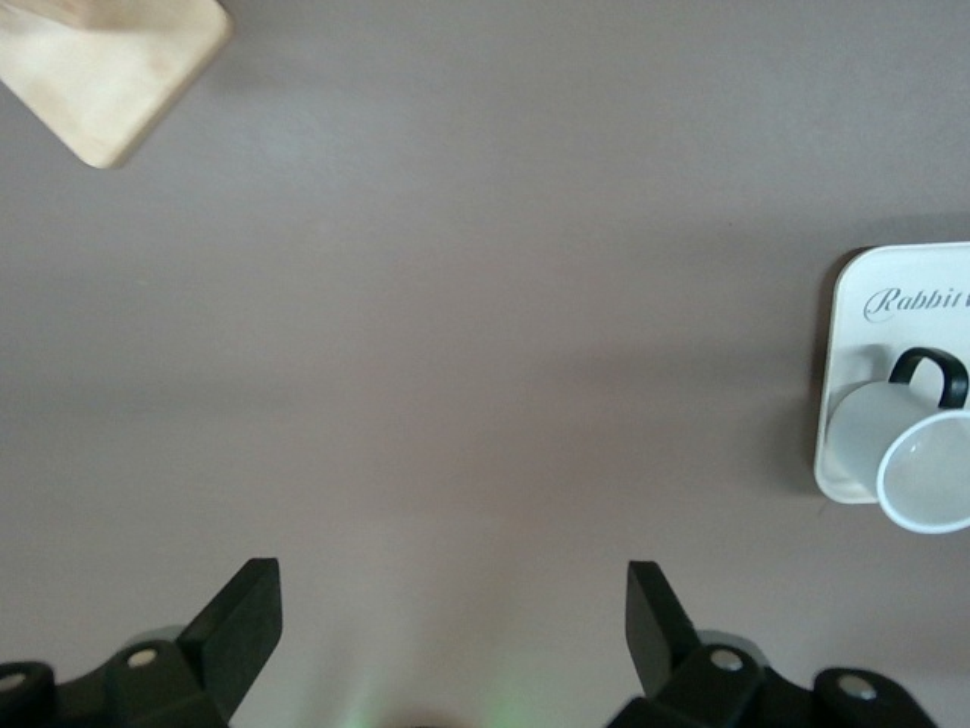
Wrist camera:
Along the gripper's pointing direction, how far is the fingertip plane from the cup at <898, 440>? 248 millimeters
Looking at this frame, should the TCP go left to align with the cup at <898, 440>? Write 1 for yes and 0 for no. 0
